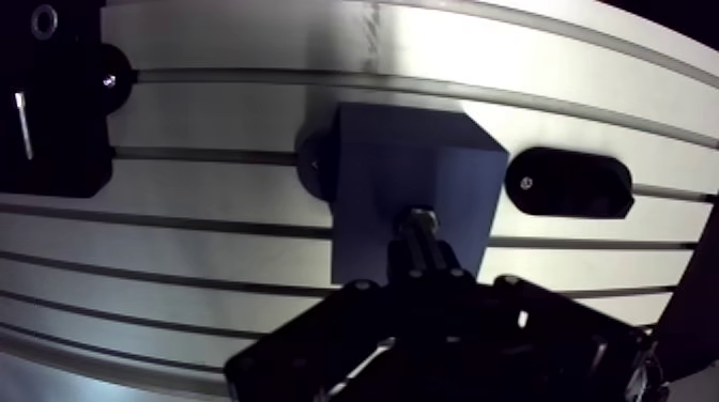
The point at (532,351) sits 8.7cm from the camera.
Of the blue block at (396,171) and the point at (546,262), the lower depth value goes to the blue block at (396,171).
Measured from the camera, the point at (676,225) is 27.1cm away.
In camera coordinates, the point at (675,157) has a depth of 24.2cm.
